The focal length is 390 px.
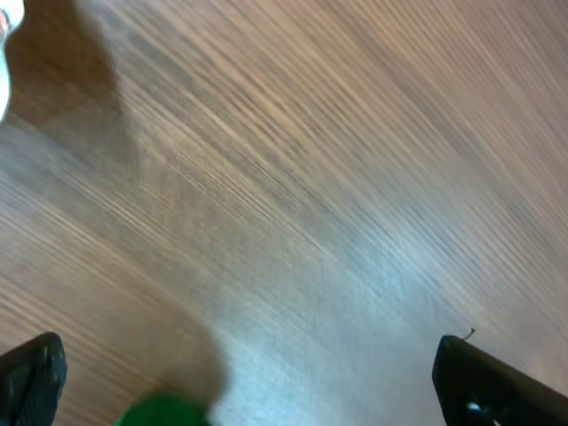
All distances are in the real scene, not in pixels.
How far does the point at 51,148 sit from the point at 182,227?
6.2cm

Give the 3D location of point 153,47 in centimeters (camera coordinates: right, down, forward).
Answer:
(-4.9, -6.2, 13.9)

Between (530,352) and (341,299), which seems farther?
(530,352)

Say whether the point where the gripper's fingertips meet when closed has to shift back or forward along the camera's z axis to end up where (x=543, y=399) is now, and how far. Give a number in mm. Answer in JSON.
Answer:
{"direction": "back", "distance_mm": 27}

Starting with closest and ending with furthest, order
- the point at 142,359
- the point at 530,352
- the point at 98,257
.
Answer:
the point at 98,257
the point at 142,359
the point at 530,352

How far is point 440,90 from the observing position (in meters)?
0.162

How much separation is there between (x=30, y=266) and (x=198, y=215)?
8.0 centimetres

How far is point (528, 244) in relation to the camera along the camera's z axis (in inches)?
7.74

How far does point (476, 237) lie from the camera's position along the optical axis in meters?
0.191

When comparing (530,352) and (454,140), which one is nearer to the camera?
(454,140)

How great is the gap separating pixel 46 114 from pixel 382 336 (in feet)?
0.617

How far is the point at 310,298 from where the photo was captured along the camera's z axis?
19.0 centimetres

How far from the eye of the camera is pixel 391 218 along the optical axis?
0.180m

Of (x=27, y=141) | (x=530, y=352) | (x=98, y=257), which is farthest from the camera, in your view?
(x=530, y=352)

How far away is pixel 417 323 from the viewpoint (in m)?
0.205

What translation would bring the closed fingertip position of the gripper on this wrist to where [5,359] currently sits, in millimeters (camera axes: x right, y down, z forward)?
(-46, -6, -23)

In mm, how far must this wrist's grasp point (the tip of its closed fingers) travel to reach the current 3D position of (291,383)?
129

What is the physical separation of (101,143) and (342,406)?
0.617 feet

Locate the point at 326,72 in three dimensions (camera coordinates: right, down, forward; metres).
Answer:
(0.016, -0.055, 0.152)

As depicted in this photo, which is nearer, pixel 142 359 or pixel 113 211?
pixel 113 211

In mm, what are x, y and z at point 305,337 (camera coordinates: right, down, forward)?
(11, 64, 198)

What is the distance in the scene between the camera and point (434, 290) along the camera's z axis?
0.199 meters

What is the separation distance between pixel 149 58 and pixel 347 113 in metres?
0.080

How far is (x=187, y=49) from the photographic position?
0.463 ft

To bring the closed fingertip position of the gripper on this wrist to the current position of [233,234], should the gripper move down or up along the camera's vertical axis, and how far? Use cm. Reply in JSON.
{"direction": "up", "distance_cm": 2.5}

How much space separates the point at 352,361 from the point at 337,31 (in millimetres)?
161

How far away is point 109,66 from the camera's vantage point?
0.139 m
